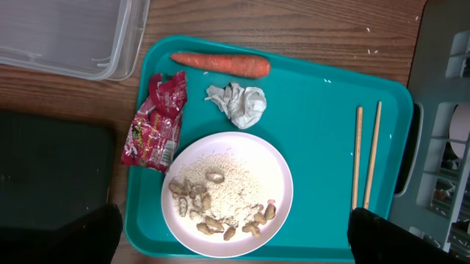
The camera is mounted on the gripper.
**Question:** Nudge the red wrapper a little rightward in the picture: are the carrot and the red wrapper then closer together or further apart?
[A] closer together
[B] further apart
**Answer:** A

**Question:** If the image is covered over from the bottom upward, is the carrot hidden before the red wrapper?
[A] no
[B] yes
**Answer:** A

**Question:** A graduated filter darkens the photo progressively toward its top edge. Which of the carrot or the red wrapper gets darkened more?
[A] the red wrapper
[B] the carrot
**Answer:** B

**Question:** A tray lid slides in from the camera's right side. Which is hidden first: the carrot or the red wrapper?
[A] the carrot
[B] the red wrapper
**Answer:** A

